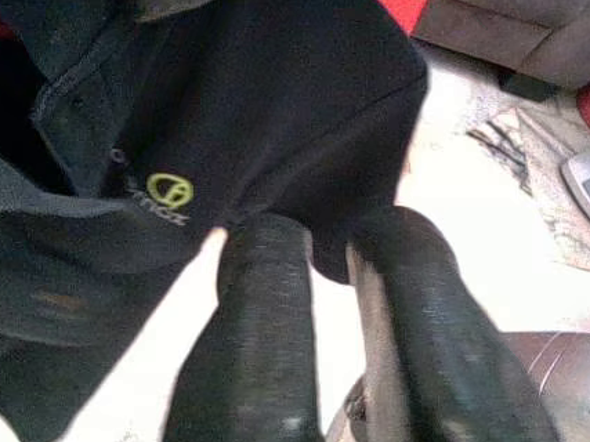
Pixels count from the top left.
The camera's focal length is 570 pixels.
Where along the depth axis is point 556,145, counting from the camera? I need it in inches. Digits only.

52.4

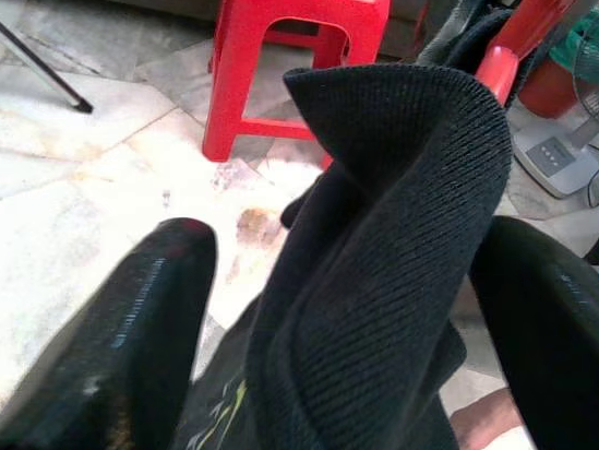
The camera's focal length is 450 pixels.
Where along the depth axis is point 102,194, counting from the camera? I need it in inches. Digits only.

36.2

